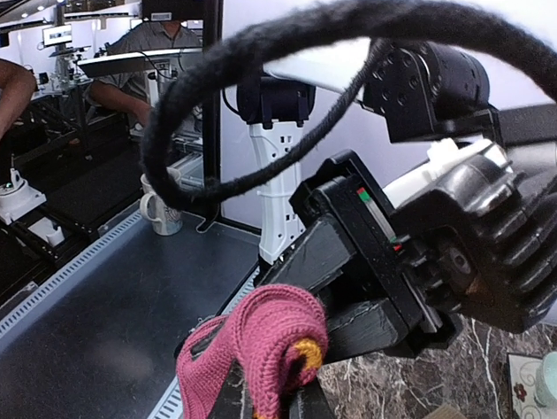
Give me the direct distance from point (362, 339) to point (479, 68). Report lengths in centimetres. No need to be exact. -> 18 cm
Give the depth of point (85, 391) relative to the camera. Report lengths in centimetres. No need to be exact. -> 34 cm
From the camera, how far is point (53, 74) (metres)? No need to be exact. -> 2.49 m
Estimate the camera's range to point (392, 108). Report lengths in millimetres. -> 166 mm
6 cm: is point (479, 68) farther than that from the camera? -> yes
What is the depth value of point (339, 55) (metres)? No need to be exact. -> 0.22 m
